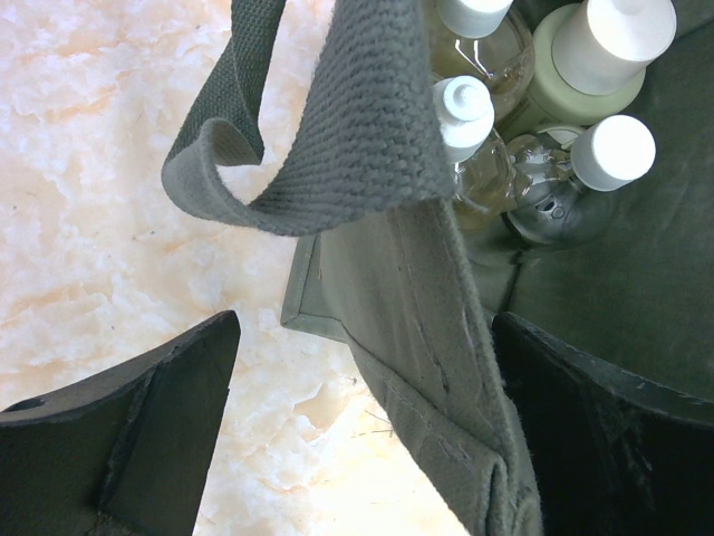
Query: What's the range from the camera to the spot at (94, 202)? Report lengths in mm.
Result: 331 mm
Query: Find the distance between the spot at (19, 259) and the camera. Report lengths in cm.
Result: 32.3 cm
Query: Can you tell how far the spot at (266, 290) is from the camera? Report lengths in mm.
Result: 334 mm
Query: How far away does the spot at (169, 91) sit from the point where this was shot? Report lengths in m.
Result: 0.345 m
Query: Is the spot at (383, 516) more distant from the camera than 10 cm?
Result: yep
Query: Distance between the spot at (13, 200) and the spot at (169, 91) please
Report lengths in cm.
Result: 14.3 cm
